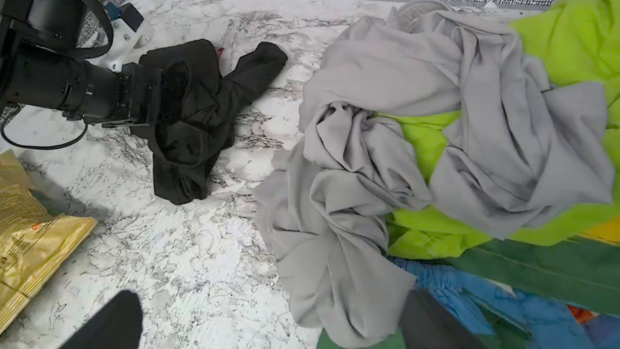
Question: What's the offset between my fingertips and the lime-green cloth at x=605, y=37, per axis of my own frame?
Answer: Right 29.5cm / up 3.2cm / forward 21.5cm

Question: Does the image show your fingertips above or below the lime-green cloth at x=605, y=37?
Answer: Below

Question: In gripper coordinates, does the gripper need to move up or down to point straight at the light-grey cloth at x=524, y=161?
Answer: Down

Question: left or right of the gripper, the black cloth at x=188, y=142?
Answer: Left

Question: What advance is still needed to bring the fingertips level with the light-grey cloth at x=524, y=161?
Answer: About 15.3cm

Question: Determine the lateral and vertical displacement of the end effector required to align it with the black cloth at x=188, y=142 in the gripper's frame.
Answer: Left 10.6cm / down 10.9cm

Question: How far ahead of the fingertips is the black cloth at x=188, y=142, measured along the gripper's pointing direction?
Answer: About 29.7cm

